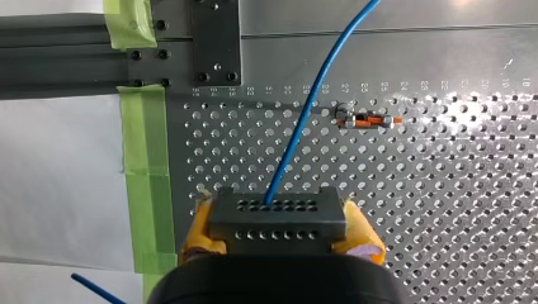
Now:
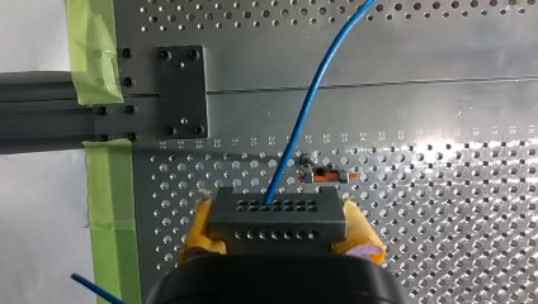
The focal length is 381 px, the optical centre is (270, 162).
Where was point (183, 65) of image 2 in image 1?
[217, 7]
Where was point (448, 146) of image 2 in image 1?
[494, 97]
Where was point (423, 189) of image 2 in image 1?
[463, 143]
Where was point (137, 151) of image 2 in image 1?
[170, 97]
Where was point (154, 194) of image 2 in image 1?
[187, 141]
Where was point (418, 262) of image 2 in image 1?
[452, 218]
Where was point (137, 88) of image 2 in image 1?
[170, 31]
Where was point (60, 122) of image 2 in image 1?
[94, 66]
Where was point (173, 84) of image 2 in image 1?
[206, 27]
